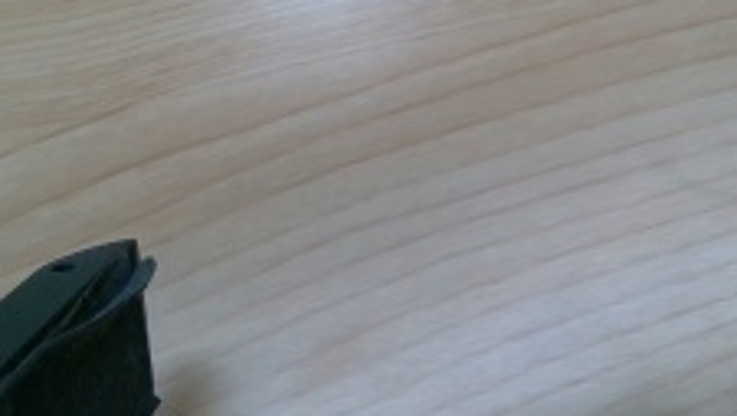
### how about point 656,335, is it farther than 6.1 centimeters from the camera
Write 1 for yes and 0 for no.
1

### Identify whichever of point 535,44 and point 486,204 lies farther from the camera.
point 535,44

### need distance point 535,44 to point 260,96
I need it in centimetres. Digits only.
5.6

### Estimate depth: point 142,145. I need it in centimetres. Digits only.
13.0

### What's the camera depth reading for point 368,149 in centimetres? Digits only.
13.1

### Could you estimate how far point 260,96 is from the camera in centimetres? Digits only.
13.7

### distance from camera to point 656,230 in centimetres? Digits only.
12.2

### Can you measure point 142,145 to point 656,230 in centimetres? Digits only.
9.2

